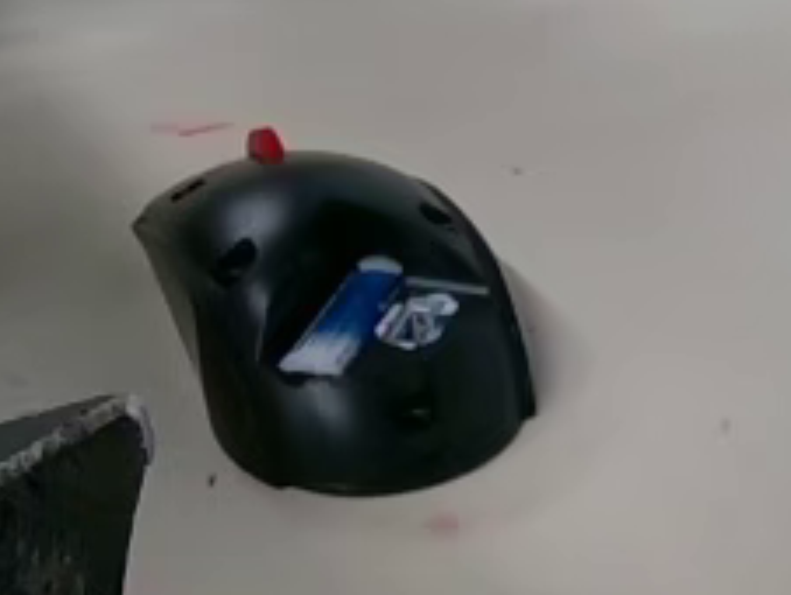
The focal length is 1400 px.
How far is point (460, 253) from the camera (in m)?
0.256
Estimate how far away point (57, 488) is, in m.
0.085
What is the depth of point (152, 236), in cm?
27.1
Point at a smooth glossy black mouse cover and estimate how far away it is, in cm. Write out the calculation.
Position in the image: (257, 246)
Endpoints: (200, 376), (493, 260)
Size in pixels = √((493 − 200)² + (376 − 260)²) = 315 px
Physical size ≈ 5.6 cm
Depth = focal length × physical size / size in pixels = 1400 × 5.6 / 315 = 24.9 cm
